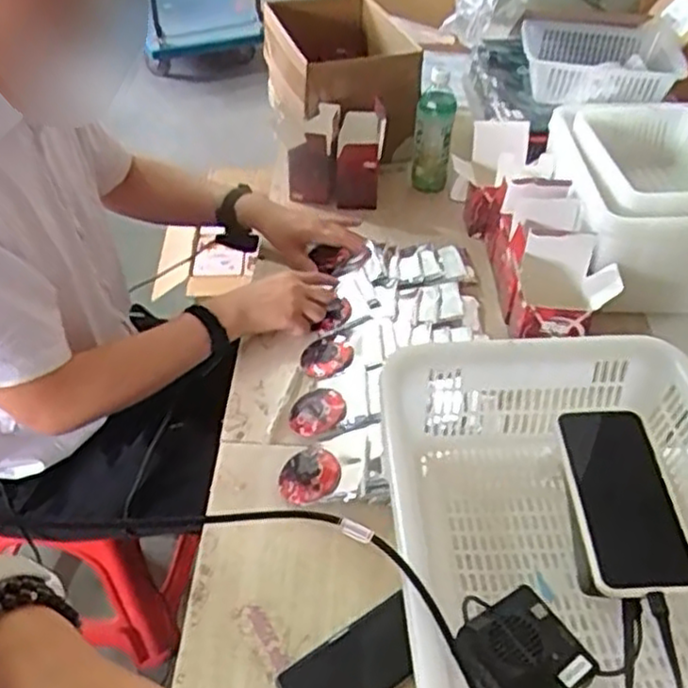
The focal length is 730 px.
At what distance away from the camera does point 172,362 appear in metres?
0.964

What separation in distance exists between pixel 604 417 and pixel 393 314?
1.567 ft

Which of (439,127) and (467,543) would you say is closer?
(467,543)

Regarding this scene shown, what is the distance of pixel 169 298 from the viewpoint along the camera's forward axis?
1.833 m

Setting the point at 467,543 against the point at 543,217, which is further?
the point at 543,217

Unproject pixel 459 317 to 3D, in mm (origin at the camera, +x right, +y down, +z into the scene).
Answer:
(170, -40, 1078)

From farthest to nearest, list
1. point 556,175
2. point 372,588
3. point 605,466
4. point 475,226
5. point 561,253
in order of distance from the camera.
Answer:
point 475,226 → point 556,175 → point 561,253 → point 372,588 → point 605,466

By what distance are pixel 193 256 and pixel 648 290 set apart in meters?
1.145

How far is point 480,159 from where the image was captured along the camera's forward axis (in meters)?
1.261

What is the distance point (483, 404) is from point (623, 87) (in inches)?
31.92

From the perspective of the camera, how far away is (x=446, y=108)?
1.281 m

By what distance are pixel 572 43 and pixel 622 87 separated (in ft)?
0.553

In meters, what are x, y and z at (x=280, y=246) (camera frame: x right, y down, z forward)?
(-0.101, -0.155, 1.159)

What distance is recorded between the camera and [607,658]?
1.834 feet

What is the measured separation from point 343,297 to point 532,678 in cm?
69.0

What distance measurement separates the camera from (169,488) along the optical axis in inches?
41.18

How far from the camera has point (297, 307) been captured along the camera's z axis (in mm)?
1034

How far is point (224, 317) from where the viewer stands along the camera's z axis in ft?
3.402

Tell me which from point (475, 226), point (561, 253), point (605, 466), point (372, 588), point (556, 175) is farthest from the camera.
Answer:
point (475, 226)

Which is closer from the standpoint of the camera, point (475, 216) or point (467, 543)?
point (467, 543)

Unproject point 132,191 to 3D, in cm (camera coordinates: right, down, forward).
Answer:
(-34.4, -24.7, 118.7)

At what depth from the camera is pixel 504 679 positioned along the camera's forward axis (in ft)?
1.632

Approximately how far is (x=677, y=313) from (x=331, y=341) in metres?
0.533
